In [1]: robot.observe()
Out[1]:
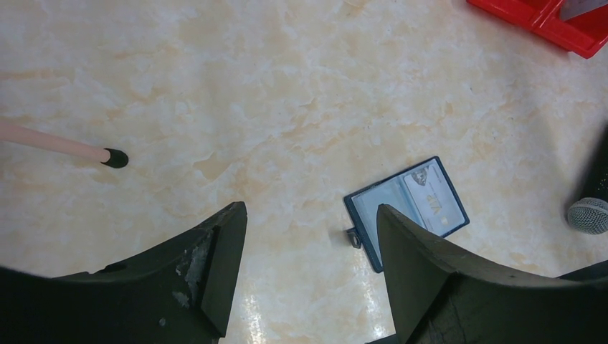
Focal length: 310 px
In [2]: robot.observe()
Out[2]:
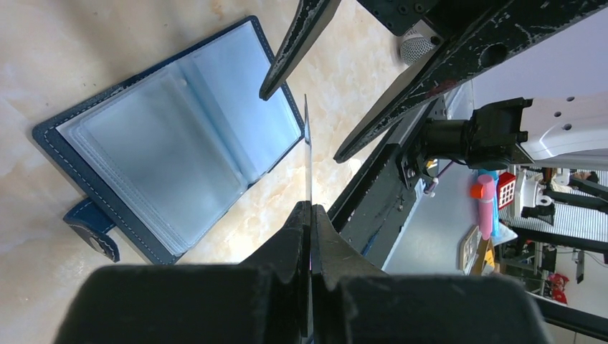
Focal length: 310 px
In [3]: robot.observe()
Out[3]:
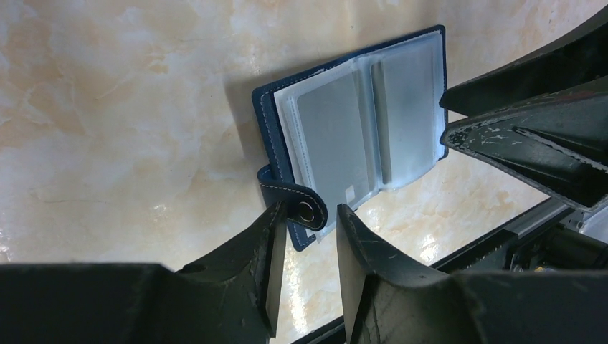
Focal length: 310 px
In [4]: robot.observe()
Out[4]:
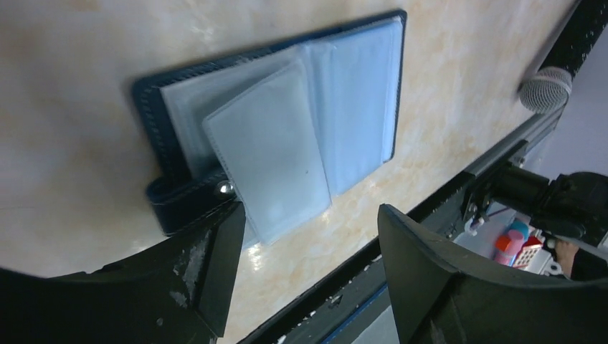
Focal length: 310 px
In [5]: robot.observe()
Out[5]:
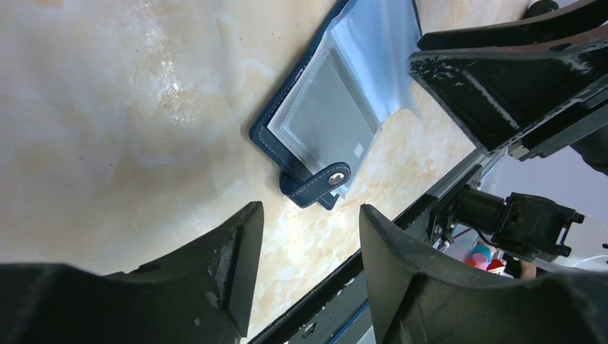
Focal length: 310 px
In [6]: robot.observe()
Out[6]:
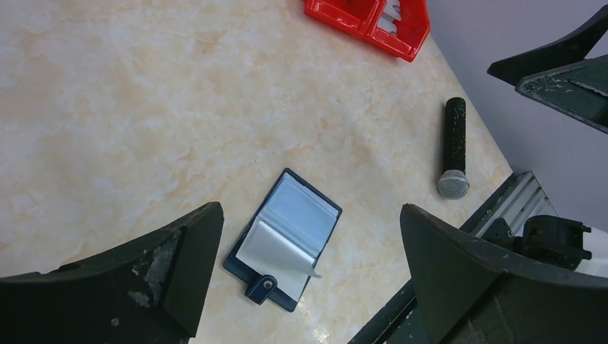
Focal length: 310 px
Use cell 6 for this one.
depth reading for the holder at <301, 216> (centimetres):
41.2
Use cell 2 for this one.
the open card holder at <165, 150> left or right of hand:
left
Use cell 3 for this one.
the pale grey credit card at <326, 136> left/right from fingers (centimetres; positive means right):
1.0
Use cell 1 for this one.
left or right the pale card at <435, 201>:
right
